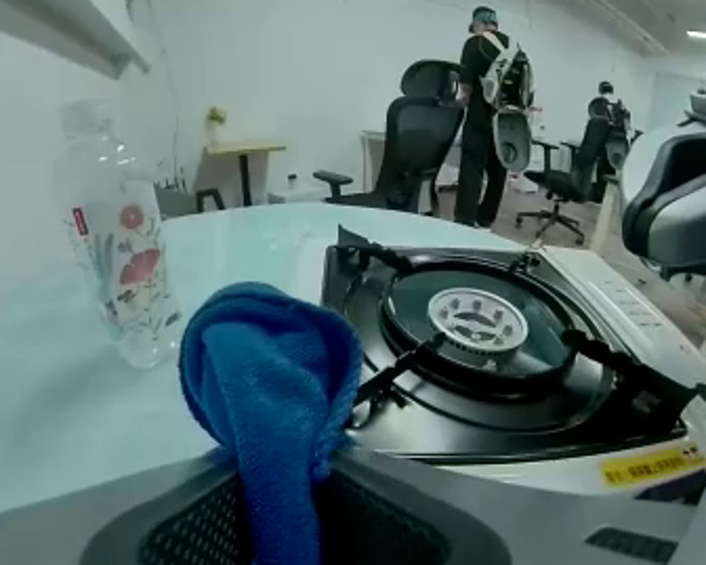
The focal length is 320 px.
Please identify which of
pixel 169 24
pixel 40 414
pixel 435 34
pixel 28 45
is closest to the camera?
pixel 40 414

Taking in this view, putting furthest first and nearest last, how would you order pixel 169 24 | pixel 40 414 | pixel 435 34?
1. pixel 435 34
2. pixel 169 24
3. pixel 40 414

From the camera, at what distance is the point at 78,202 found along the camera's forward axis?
0.166 m

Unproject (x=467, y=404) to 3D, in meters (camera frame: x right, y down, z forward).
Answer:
(0.058, 0.059, 0.152)

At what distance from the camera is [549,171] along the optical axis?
99.65 inches

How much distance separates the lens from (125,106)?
1526mm

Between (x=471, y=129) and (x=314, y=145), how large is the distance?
135.4cm

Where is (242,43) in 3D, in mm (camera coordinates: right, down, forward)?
(-806, -1990, 2154)

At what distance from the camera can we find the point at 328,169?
9.684 ft

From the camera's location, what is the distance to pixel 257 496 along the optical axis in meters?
0.078

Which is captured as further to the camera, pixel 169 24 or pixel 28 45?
pixel 169 24

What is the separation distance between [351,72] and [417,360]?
316.1 cm

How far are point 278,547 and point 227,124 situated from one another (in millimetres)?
2896

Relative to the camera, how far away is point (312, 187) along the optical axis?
2839 mm

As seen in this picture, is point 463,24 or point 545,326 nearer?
point 545,326

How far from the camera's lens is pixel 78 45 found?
0.842 metres

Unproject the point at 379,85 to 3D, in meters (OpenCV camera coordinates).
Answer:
(0.310, -1.862, 2.804)

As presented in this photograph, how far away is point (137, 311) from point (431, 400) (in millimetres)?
230

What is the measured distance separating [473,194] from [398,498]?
265.3cm

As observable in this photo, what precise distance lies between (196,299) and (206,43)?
8.984 ft

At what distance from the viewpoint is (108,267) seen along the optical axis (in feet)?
0.637

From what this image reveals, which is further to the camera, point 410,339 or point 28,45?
point 28,45

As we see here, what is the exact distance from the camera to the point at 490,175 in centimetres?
258.1
